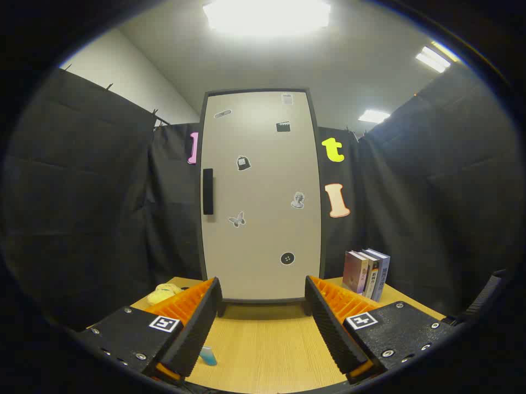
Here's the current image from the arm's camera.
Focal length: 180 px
Question: 30 inches: is the tall light-grey cabinet wider than that? Yes or no?
Answer: no

Question: need distance the dark vertical handle @ (208, 191) to the tall light-grey cabinet @ (261, 197)
Tell me briefly.
Answer: roughly 5.8 inches

Question: Depth to the tall light-grey cabinet, please. Tell me briefly.
Answer: 19.5 inches, roughly.

